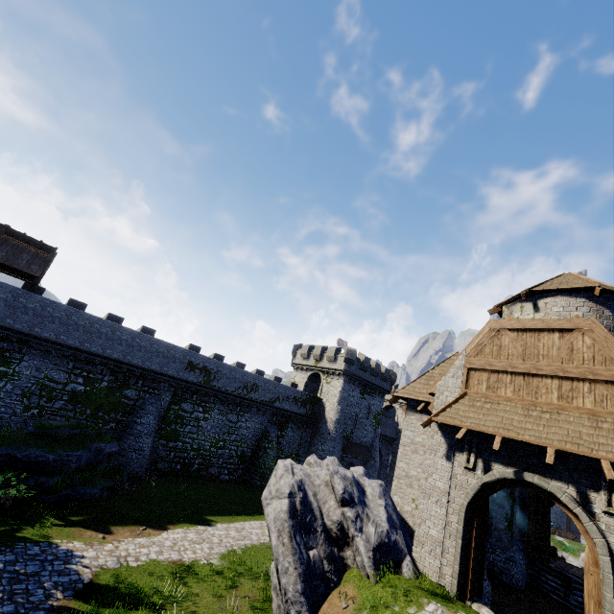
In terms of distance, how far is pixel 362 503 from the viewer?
11094 millimetres

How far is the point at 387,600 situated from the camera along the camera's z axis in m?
8.62

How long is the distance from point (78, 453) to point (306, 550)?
15652 mm

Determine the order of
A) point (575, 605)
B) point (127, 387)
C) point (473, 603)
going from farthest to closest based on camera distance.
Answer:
1. point (127, 387)
2. point (575, 605)
3. point (473, 603)

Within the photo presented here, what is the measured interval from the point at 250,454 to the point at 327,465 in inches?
885

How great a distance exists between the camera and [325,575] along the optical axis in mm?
9977

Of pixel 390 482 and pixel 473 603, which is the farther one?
pixel 390 482

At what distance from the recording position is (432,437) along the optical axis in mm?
11648

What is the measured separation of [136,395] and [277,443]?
1642 centimetres

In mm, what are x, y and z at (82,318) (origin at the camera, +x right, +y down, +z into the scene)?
(-16431, 876, 22422)

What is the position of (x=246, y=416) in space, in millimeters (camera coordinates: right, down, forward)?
(-6344, 11439, 31969)

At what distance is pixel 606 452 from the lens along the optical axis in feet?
26.4

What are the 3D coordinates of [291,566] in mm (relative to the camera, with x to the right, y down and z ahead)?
(-503, 8248, 9758)

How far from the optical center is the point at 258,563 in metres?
15.7

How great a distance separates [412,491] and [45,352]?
967 inches

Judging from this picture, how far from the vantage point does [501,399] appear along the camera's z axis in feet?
35.0

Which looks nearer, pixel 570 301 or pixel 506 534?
pixel 570 301

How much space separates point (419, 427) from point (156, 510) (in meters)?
16.7

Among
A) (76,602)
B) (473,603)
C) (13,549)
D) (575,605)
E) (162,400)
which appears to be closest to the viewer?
(473,603)

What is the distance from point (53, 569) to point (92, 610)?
2.82 meters

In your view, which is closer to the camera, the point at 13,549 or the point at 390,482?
the point at 13,549

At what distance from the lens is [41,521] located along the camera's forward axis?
46.8 feet

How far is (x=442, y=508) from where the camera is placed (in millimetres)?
10469
